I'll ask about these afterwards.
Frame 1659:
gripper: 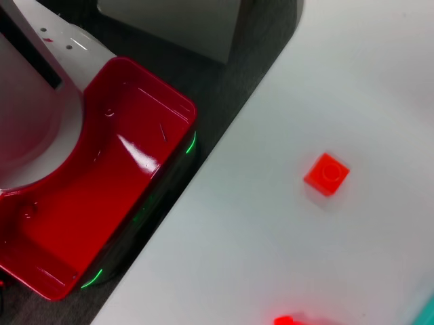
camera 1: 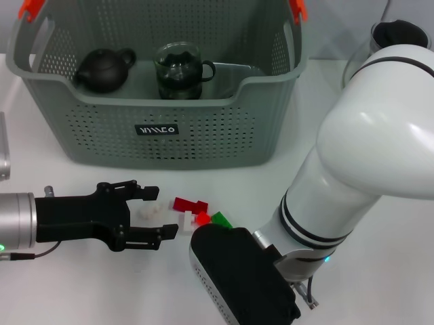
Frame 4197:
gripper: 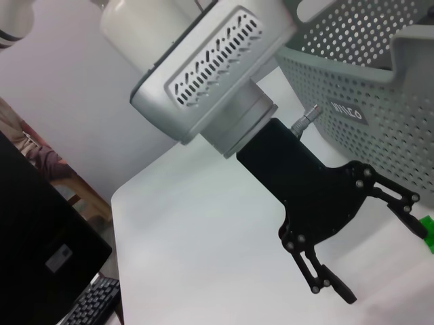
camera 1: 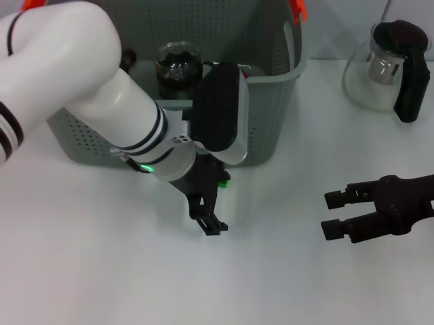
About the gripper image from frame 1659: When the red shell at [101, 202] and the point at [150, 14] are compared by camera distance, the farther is the point at [150, 14].
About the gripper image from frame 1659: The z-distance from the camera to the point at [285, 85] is 21.4 cm.
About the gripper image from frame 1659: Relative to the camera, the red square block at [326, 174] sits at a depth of 20.1 cm.
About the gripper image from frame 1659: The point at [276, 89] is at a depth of 21.4 cm.
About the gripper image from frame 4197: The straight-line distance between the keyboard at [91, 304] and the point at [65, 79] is 46.2 cm.
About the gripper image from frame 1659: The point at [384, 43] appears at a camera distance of 22.1 cm.
